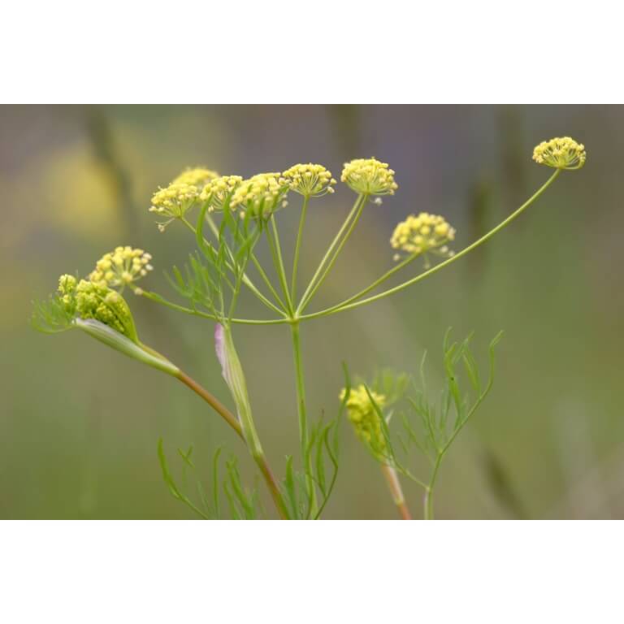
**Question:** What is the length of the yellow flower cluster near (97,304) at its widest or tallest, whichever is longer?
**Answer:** 1.9 cm.

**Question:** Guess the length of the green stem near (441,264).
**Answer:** 6.7 cm.

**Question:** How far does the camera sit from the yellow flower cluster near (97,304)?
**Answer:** 23.8 cm.

